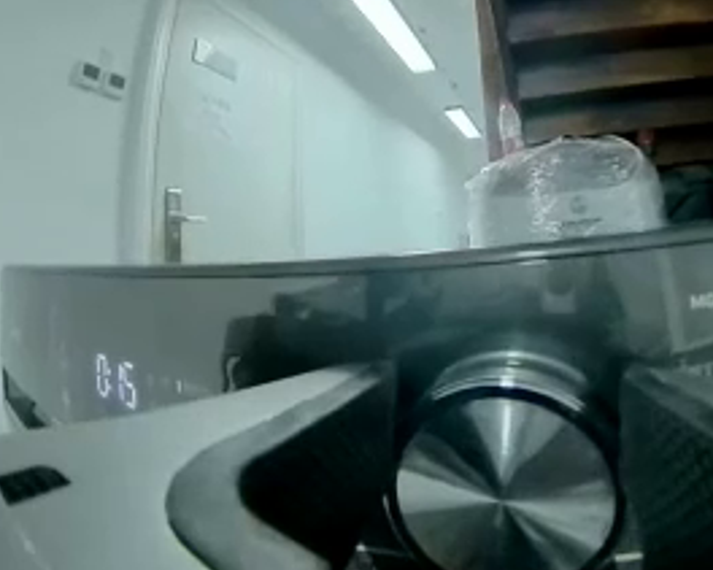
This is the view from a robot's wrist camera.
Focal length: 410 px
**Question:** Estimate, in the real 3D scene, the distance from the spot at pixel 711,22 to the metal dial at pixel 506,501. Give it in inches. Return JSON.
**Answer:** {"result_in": 69.0}

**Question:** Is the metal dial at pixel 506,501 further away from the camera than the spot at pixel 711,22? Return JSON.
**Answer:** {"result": false}

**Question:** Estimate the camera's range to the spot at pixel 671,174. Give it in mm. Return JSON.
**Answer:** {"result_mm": 1263}

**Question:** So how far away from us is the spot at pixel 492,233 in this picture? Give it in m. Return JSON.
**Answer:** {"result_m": 0.966}

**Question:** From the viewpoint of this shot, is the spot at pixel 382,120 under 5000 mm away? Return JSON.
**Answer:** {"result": true}

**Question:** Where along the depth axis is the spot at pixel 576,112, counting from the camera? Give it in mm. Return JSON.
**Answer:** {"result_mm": 1496}

